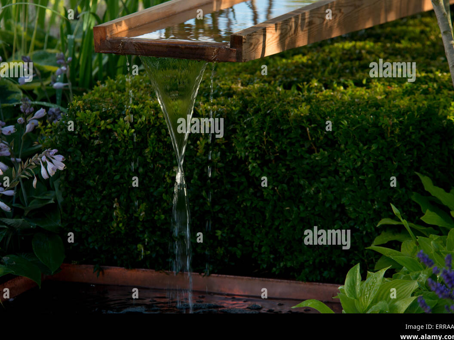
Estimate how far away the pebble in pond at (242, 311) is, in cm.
305.3
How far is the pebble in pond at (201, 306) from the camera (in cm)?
314.5
